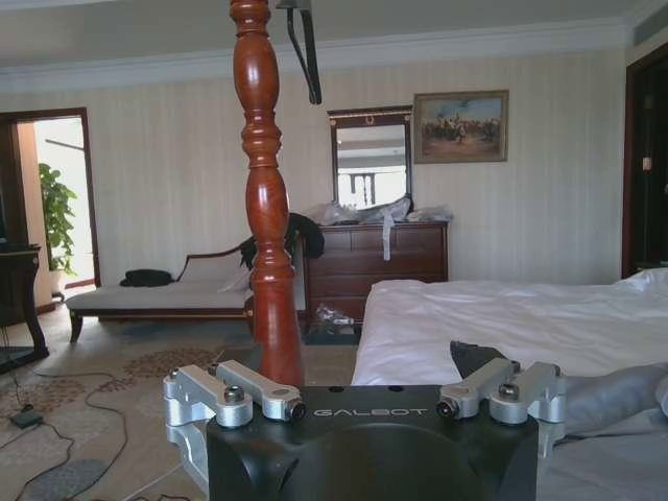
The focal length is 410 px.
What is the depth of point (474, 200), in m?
3.70
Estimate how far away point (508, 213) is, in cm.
367.6
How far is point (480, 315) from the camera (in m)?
1.23
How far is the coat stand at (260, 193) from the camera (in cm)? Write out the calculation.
Real span ~ 7.1 cm
Opposite edges: (245, 195), (285, 192)
Span in pixels = sqrt((285 - 245)**2 + (195 - 192)**2) = 40 px
Depth = focal length * real span / span in pixels = 410 * 7.1 / 40 = 72.8 cm
